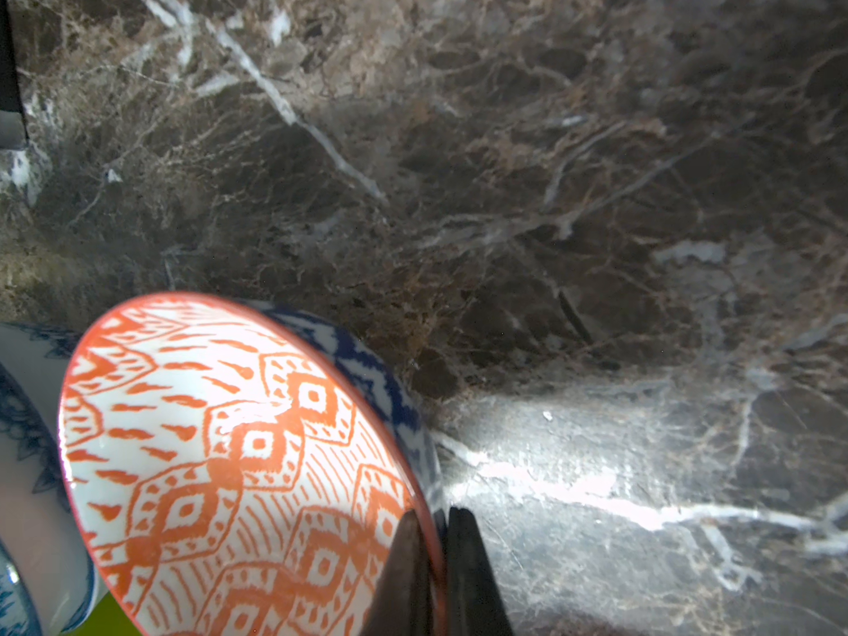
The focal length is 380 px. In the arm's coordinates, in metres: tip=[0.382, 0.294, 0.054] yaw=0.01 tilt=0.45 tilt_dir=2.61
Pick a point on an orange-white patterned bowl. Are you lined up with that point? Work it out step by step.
Orange-white patterned bowl: at (240, 482)
Where the gripper would land: (477, 441)
Error right in the picture ≈ -0.083 m
Error up in the picture ≈ -0.021 m
Picture right, in the arm's axes = (cos(yaw), sin(yaw)) = (cos(0.01), sin(0.01)) = (1.000, 0.010)
Picture up, in the arm's axes = (-sin(yaw), cos(yaw)) = (-0.010, 1.000)
Move = error right × picture right + error up × picture up = -0.083 × (1.000, 0.010) + (-0.021) × (-0.010, 1.000) = (-0.083, -0.022) m
Target = tip + move = (0.382, 0.294) + (-0.083, -0.022) = (0.299, 0.272) m
Length of the move = √((-0.083)² + (-0.022)²) = 0.086 m
Lined up (within 0.02 m)? 0.086 ≥ 0.02, so no
